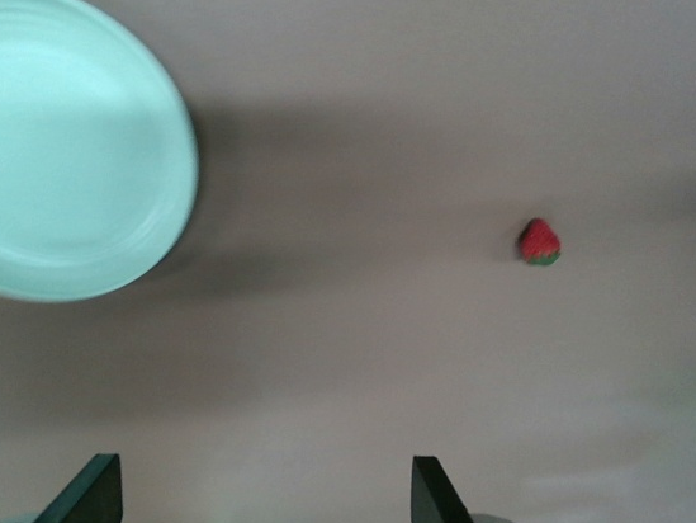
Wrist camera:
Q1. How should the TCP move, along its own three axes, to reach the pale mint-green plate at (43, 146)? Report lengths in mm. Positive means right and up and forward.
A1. (-159, 136, 170)

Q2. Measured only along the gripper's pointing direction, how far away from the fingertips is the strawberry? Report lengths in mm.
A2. 247

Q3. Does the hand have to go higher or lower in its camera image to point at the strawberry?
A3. up

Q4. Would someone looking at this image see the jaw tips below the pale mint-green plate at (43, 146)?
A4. yes

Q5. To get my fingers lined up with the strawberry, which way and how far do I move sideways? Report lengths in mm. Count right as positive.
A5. 208

